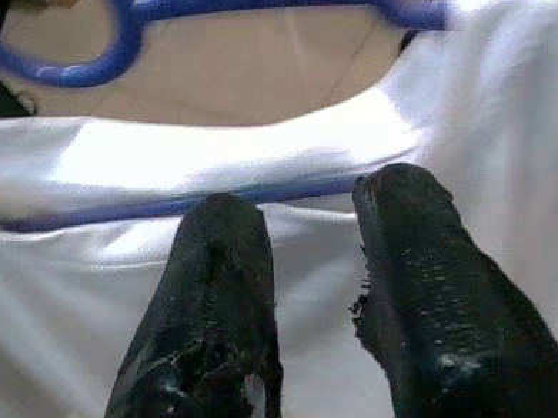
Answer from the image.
I want to know how far the point at [127, 361] is from the camera. Give it in centimetres. Round it. Digits only.
7

Please report the distance between the lens and the point at [513, 317]. Give it in centimetres. Round it. Digits only.
6

Estimate the distance between the camera and the point at [557, 350]. Give it in centimetres. Round it. Digits only.
6

Looking at this photo, what's the depth of the point at [338, 156]? Give it in centimetres. Round it. Digits only.
16

How far does the camera sit from the point at [191, 348]? Give it in centimetres. Round it. Digits only.
6

Is the point at [495, 327] more remote from the camera than the point at [294, 181]? Write 1 for yes and 0 for no.
0

For the log: distance between the point at [557, 350] and the point at [127, 361]? Give it in centimetres. Round it. Digits only.
5

